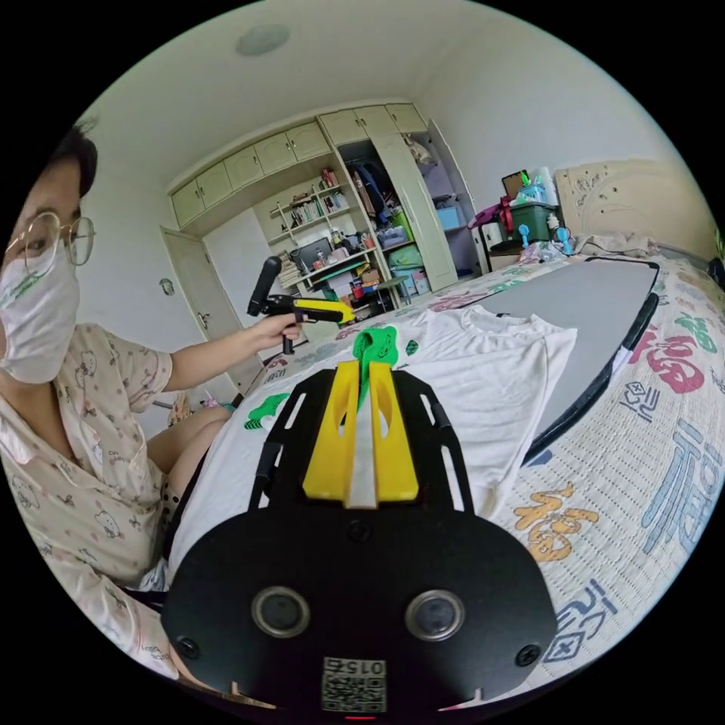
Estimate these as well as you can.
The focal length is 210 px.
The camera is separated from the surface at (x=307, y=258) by 2.5 m.
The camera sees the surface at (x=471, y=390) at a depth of 0.3 m.
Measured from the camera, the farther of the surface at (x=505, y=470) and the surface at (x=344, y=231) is the surface at (x=344, y=231).
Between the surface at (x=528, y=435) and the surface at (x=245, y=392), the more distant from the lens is the surface at (x=245, y=392).
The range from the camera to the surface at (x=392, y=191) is 2.1 m.
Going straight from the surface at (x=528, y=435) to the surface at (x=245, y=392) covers 2.9 m.
